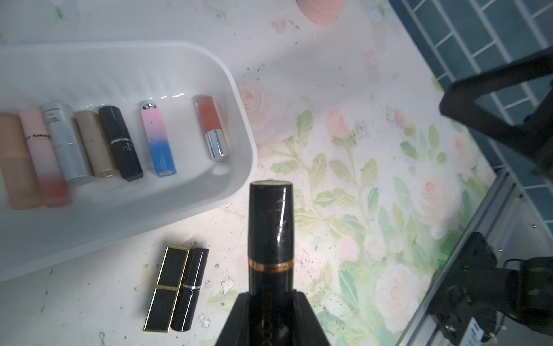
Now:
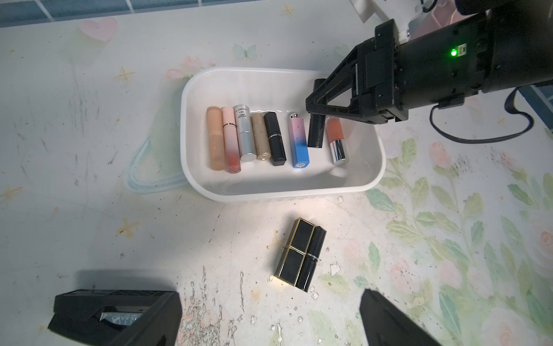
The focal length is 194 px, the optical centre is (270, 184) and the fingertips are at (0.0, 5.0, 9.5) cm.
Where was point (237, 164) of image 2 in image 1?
[61, 194]
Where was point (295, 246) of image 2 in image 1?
[164, 283]
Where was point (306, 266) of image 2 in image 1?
[183, 302]
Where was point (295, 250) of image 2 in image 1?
[165, 288]
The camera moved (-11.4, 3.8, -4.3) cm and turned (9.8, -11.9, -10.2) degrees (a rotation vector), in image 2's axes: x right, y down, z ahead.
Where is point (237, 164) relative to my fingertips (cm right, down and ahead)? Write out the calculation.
Same point in image 1: (61, 194)
Lens distortion: small
Without the rotation = (61, 194) rotated by (-9.8, 11.9, 10.2) degrees = (130, 195)
Disparity in x = 130 − 237 = -107 px
Pixels from centre = 130 − 270 = -140 px
Depth = (focal length × move right − pixels from centre × move ahead) / disparity = (194 × (-11.4) − (-140) × (-4.3)) / (-107) = (-2211.6 − 602) / (-107) = -2813.6 / (-107) = 26.3 cm
Right of the camera = (x − centre x) × depth / focal length = (237 − 270) × 26.3 / 194 = -4.5 cm
Down from the camera = (y − centre y) × depth / focal length = (164 − 184) × 26.3 / 194 = -2.7 cm
Offset = (right, down, depth) − fingertips = (-4.5, -2.7, 26.3) − (0.0, 5.0, 9.5) = (-4.5, -7.7, 16.8) cm
Would closing now pinch that exact spot? no
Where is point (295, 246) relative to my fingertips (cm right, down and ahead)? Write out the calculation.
Same point in image 1: (164, 283)
Lens distortion: small
Without the rotation = (164, 283) rotated by (-9.8, 11.9, 10.2) degrees = (186, 299)
Disparity in x = 186 − 295 = -109 px
Pixels from centre = 186 − 270 = -84 px
Depth = (focal length × move right − pixels from centre × move ahead) / disparity = (194 × (-11.4) − (-84) × (-4.3)) / (-109) = (-2211.6 − 361.2) / (-109) = -2572.8 / (-109) = 23.6 cm
Right of the camera ≈ 3.1 cm
Down from the camera ≈ 7.0 cm
Offset = (right, down, depth) − fingertips = (3.1, 7.0, 23.6) − (0.0, 5.0, 9.5) = (3.1, 2.0, 14.1) cm
Would closing now pinch that exact spot? no
